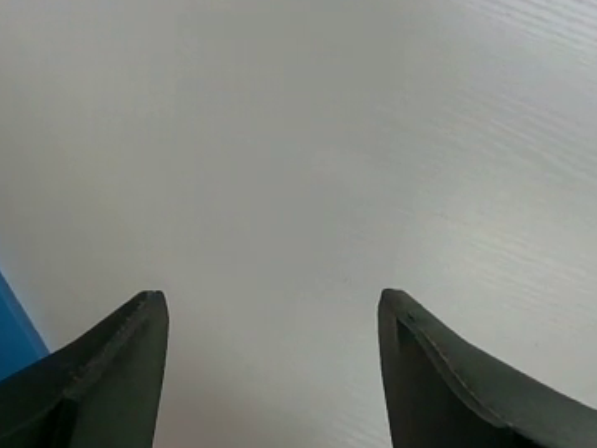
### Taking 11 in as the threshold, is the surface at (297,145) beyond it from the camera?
yes

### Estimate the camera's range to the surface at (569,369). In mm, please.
Looks like 369 mm.

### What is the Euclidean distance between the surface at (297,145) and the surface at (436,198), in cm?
My estimate is 8.6 cm.

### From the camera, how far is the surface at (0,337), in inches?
It's roughly 16.0 in from the lens.

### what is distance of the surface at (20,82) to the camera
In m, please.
The camera is 0.406 m from the surface at (20,82).

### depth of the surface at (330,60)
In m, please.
Approximately 0.378 m.

